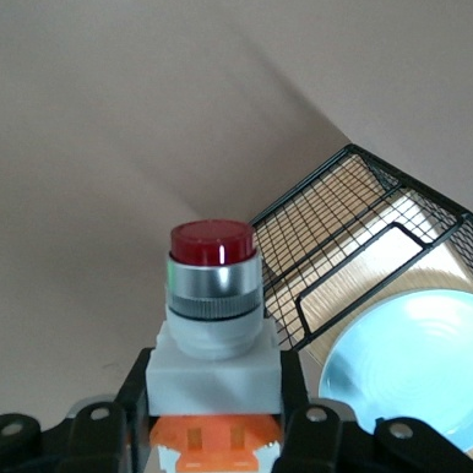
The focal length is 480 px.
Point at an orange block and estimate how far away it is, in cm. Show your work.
Pixel: (211, 441)
Edge pixels: (152, 445), (271, 443)
Size in pixels = √((271 − 152)² + (445 − 443)²) = 119 px
True size ≈ 3.4 cm
Depth = focal length × true size / size in pixels = 480 × 3.4 / 119 = 13.7 cm
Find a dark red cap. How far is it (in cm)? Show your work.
Pixel: (213, 242)
Edge pixels: (172, 242), (253, 242)
Size in pixels = 253 − 172 = 81 px
True size ≈ 2.3 cm
Depth = focal length × true size / size in pixels = 480 × 2.3 / 81 = 13.6 cm
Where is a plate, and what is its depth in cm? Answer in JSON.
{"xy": [431, 355], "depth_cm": 42.3}
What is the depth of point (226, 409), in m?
0.132
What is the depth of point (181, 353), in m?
0.137
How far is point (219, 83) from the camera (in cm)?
49.1
